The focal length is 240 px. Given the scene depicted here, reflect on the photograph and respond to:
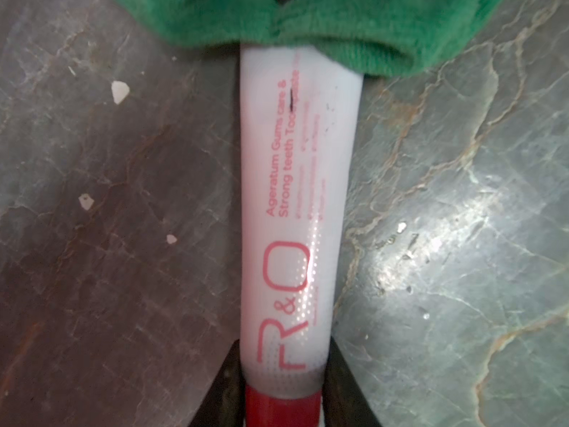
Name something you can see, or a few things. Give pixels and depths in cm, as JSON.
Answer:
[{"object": "red cap", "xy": [283, 414], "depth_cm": 7.3}]

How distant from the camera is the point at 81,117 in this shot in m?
0.107

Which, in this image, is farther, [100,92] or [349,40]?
[100,92]

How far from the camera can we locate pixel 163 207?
0.106 meters

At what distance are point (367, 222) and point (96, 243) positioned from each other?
121 mm

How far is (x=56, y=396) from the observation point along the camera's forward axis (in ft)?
0.397

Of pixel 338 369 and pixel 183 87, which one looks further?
pixel 183 87

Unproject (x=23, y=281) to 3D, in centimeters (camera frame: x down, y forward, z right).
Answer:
(3.1, 11.8, -12.8)

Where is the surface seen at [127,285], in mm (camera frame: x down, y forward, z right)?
(31, 111, -72)

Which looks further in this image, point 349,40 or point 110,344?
point 110,344

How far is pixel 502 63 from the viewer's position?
86 mm

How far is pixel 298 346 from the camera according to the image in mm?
72

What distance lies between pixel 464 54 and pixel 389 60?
0.032 m

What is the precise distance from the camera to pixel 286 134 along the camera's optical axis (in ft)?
0.252

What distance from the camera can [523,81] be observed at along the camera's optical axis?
8.6 cm

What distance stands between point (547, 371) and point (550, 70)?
0.103 m

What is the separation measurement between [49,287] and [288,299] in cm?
12.3

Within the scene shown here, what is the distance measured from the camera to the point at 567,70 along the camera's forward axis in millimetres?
84
